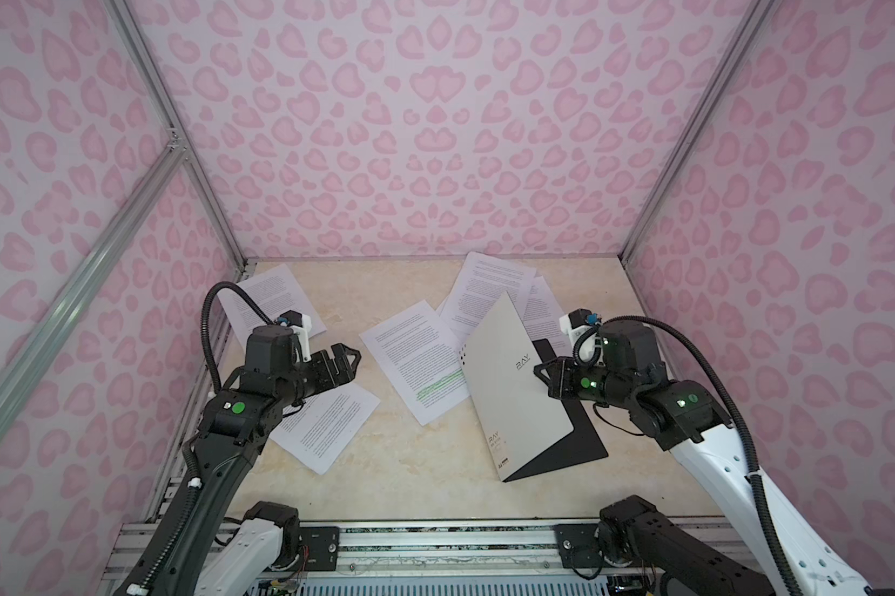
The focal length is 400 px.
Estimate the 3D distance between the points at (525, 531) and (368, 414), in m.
0.393
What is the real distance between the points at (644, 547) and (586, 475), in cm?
23.1
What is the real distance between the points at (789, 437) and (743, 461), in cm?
45.9
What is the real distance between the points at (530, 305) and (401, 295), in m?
0.361
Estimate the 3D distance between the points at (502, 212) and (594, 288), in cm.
34.7
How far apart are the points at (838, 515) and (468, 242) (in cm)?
93.5
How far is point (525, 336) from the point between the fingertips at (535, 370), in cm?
6.6
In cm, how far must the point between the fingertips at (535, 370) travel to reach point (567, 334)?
10.7
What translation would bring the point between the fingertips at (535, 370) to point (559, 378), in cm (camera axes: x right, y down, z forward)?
0.5, -0.8, -10.8
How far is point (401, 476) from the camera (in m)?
0.836
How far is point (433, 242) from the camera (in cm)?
123.2
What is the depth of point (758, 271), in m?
0.817
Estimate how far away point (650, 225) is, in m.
1.146
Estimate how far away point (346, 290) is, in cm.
116.1
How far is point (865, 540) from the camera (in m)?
0.625
